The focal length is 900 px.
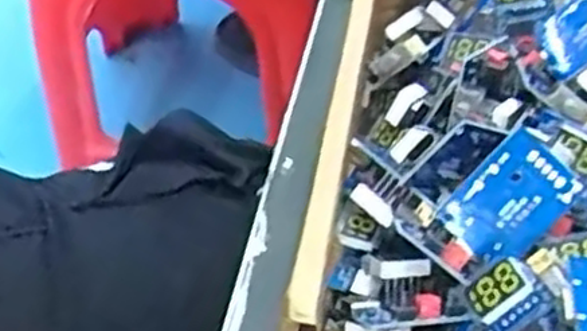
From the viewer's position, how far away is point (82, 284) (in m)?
0.486

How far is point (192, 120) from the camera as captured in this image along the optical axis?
23.38 inches

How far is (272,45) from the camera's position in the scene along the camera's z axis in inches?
38.41

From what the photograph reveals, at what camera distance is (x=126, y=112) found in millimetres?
1541

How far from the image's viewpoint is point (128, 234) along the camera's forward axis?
512 millimetres

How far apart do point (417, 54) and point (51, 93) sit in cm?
92.5

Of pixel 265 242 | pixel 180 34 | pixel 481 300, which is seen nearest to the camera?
pixel 481 300

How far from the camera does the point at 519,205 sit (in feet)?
0.659

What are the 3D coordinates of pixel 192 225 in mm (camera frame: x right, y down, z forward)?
(-58, 34, 524)

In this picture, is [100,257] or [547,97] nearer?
[547,97]

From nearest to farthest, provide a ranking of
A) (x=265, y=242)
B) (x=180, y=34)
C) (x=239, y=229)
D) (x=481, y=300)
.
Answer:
(x=481, y=300) → (x=265, y=242) → (x=239, y=229) → (x=180, y=34)

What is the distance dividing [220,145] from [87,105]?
57.4 cm

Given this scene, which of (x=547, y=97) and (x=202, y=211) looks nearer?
(x=547, y=97)

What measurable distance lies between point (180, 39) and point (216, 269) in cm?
112.4

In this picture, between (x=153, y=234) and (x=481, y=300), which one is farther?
(x=153, y=234)

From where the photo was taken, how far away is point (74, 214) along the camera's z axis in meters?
0.512

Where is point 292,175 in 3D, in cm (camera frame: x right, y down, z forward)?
(0.0, 0.3, 27.7)

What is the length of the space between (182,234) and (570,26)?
0.325 m

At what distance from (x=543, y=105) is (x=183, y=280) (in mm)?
315

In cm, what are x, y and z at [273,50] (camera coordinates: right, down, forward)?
(-2.1, -12.3, 97.7)

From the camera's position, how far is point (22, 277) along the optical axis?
0.478m

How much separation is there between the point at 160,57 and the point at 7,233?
110.7 centimetres

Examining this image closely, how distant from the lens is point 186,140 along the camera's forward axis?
582mm
